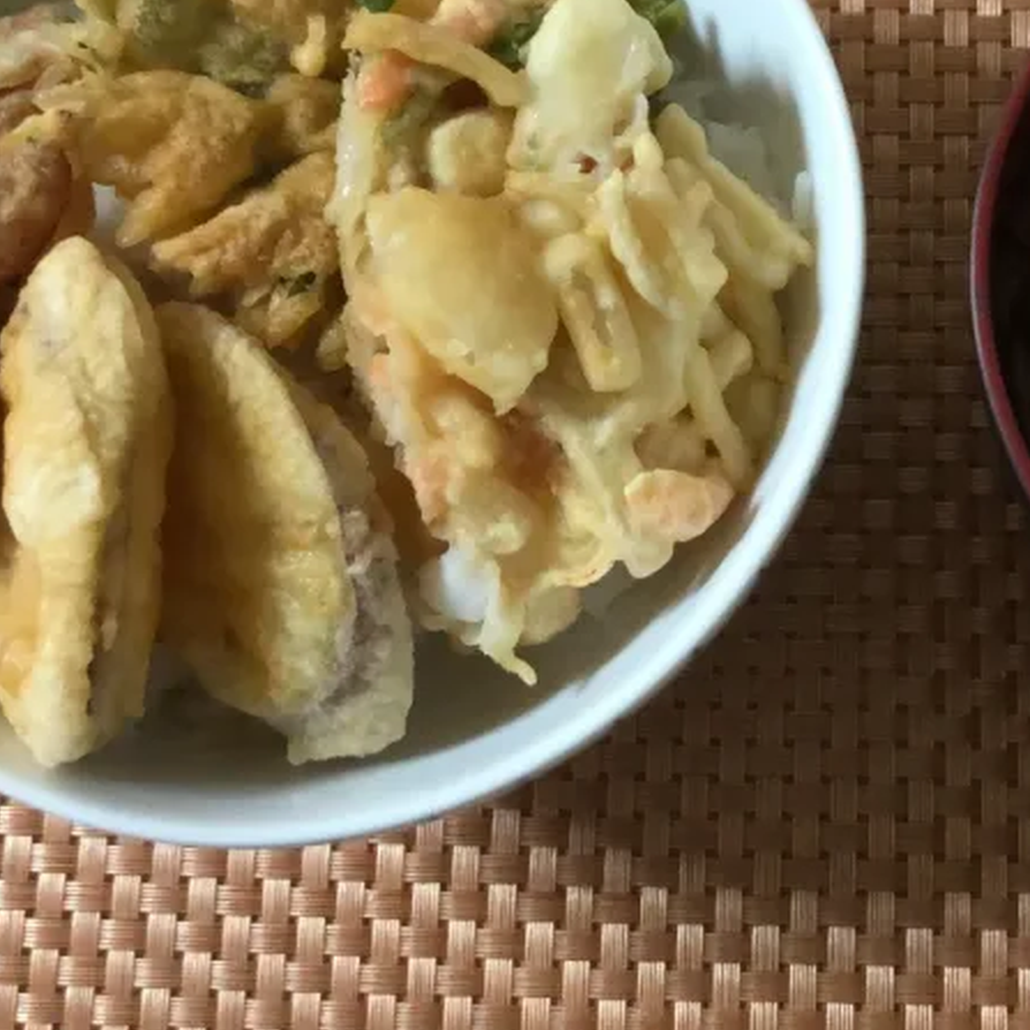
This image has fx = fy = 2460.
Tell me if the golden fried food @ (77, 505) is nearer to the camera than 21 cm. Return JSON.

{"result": false}

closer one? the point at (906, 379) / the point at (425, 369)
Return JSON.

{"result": "point at (425, 369)"}

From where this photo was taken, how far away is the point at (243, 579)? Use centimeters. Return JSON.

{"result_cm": 27.8}

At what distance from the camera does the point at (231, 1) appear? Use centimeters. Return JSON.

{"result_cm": 30.7}

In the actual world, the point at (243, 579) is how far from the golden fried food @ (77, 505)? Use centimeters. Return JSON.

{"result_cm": 2.1}

